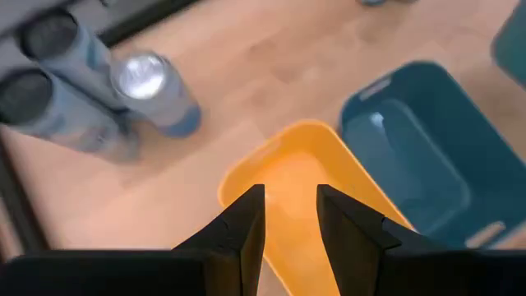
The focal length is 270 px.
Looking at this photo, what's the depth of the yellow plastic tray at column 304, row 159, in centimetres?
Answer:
Roughly 36.0 centimetres
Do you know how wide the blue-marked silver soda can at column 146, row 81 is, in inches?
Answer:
Roughly 2.2 inches
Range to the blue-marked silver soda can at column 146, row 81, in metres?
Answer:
Roughly 0.256 metres
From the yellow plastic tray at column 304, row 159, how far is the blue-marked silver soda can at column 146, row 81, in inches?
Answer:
Roughly 8.4 inches
